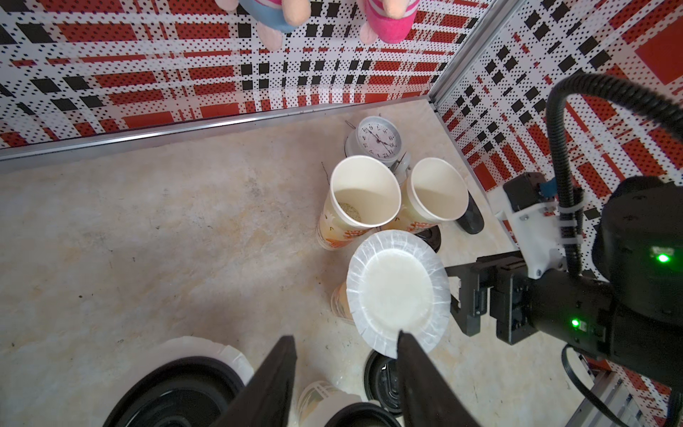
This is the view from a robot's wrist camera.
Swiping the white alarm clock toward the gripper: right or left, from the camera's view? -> left
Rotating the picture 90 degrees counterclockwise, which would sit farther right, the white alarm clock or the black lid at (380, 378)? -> the black lid
